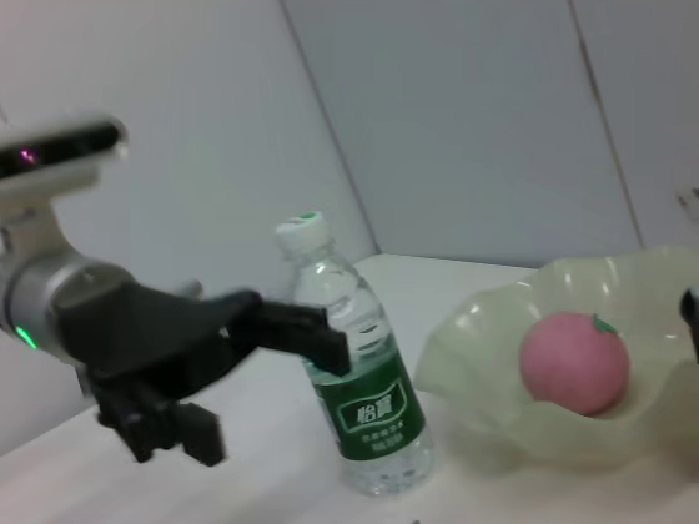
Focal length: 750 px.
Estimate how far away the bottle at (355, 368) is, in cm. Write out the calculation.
True size ≈ 17.6 cm
Edge pixels: (299, 216), (400, 489)
Apparent size = √((400 - 299)² + (489 - 216)²) = 291 px
Depth = focal length · true size / apparent size = 750 · 17.6 / 291 = 45.4 cm
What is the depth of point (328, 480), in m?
0.51
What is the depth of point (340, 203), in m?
0.96
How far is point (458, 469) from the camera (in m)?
0.46
